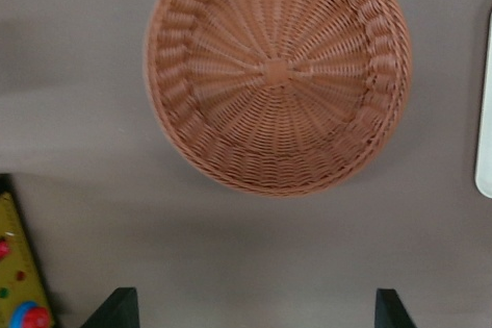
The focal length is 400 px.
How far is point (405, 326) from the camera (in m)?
0.119
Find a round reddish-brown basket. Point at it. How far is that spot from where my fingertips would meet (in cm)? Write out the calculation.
Where the fingertips would meet: pixel (260, 295), depth ≈ 16.3 cm
Round reddish-brown basket: pixel (279, 51), depth ≈ 47.8 cm
Ahead = object depth − fingertip depth = 47.8 − 16.3 = 31.5 cm
Right of the fingertips ≈ -0.1 cm
Down from the fingertips ≈ -18.8 cm
Straight-line distance = √(ahead² + right² + down²) = √(31.5² + (-0.1)² + (-18.8)²) = 36.7 cm
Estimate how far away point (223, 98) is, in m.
0.499
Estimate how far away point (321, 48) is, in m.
0.473
